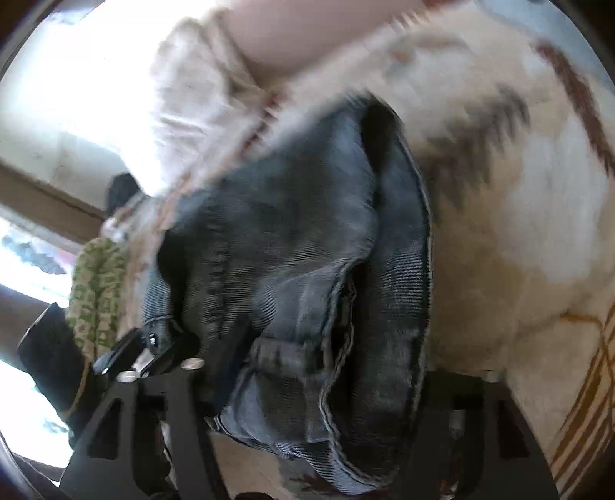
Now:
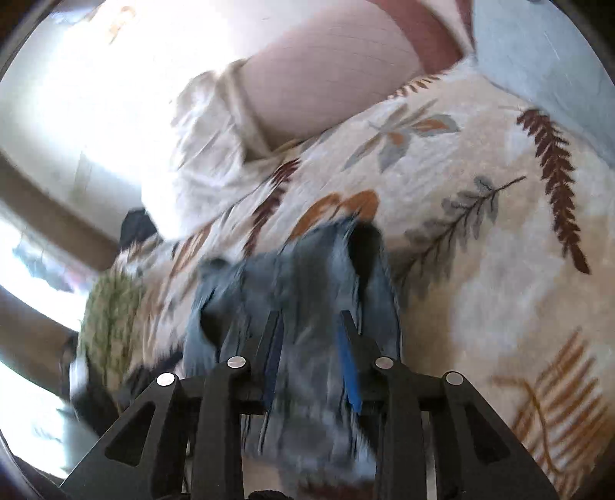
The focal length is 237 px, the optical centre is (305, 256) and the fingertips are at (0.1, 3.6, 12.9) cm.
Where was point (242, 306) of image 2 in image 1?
[221, 219]
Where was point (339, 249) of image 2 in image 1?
[347, 138]
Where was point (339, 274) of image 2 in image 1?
[347, 168]
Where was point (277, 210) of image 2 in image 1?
[266, 135]
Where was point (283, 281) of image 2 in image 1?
[274, 181]
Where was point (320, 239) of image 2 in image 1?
[321, 131]
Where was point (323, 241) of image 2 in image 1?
[324, 133]
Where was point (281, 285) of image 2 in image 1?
[272, 185]
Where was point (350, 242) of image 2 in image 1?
[362, 128]
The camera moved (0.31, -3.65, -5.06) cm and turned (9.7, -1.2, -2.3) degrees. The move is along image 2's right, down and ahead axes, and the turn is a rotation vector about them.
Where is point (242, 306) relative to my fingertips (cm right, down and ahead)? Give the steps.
In image 1: (221, 219)
Lens distortion: too large to triangulate
Estimated depth: about 19.6 cm
Right of the camera: about -5.4 cm
Down from the camera: about 4.3 cm
From the fingertips = (right, down, depth) - fingertips = (-5.4, 4.3, 19.6) - (0.1, 3.6, 12.9) = (-5.5, 0.7, 6.7) cm
Between the fingers? no
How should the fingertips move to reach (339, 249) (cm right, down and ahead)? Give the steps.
In image 1: (347, 138)
Lens distortion: too large to triangulate
Estimated depth: about 16.9 cm
Right of the camera = (x - centre x) * depth / focal length = (339 - 305) * 16.9 / 237 = 2.4 cm
Down from the camera = (y - centre y) * depth / focal length = (249 - 256) * 16.9 / 237 = -0.5 cm
From the fingertips = (right, down, depth) - fingertips = (2.4, -0.5, 16.9) - (0.1, 3.6, 12.9) = (2.3, -4.1, 4.0) cm
Between the fingers? no
